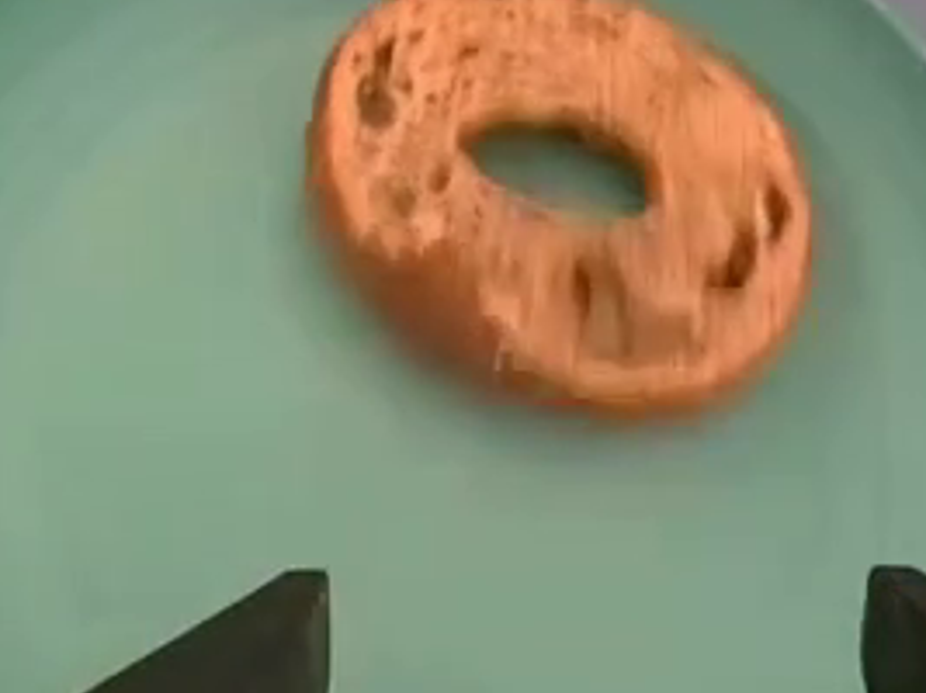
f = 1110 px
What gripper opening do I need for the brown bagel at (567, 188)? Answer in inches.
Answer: 4.3 inches, roughly.
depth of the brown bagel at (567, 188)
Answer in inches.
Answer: I'd estimate 9.4 inches.
